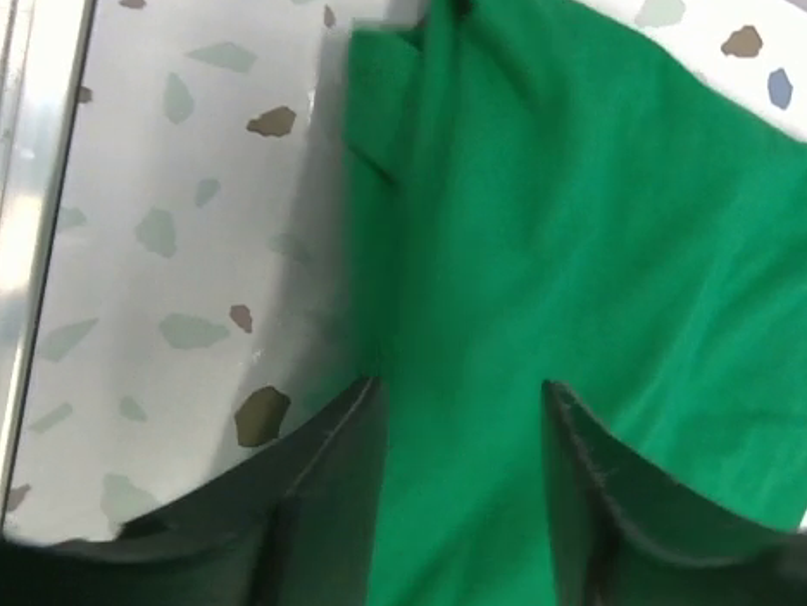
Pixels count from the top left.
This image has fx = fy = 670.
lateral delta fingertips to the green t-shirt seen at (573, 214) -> Close to 3.0 cm right.
